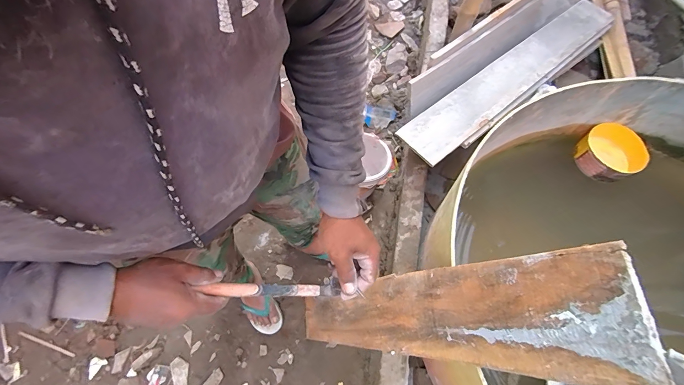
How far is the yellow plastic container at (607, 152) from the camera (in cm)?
102.8
